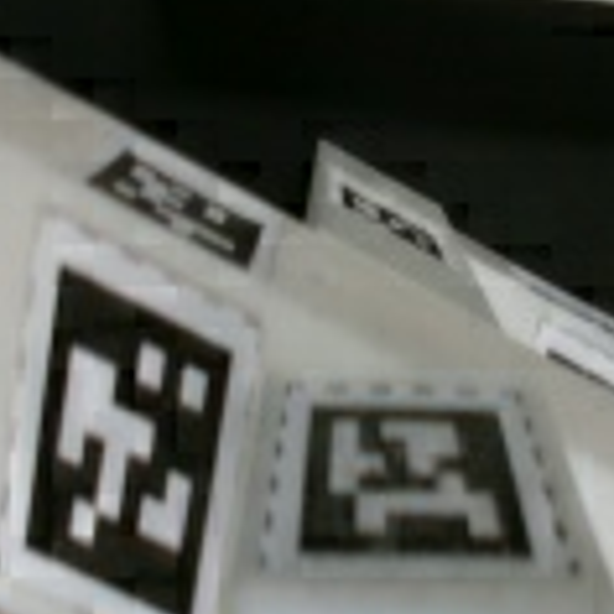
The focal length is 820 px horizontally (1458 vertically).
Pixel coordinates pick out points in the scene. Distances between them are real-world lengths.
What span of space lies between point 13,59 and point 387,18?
0.274 ft

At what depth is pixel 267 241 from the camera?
0.107 m

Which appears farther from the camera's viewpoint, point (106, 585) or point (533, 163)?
point (533, 163)

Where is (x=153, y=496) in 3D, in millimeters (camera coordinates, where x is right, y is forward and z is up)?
(-21, 114, -15)

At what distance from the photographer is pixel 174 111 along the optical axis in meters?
0.188

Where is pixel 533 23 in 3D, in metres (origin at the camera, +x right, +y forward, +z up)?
(0.051, 0.183, 0.036)

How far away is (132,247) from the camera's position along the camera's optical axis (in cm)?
11.1

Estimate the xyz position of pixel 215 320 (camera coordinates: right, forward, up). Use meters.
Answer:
(-0.012, 0.111, -0.001)

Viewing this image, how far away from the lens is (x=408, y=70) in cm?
18.5

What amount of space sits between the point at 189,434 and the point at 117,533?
0.013 m

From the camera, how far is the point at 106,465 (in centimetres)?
11.4

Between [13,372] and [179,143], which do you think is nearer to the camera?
[13,372]

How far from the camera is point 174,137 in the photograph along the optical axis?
18.9 cm

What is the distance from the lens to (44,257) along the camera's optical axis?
0.367 ft

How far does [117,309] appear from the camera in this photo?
111 mm

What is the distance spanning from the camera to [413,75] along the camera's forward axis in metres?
0.185

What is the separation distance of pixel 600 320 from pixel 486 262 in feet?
0.091

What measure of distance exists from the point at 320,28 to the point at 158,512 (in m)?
0.090

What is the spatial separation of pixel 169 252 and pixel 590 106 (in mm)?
113

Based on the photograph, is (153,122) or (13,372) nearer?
(13,372)
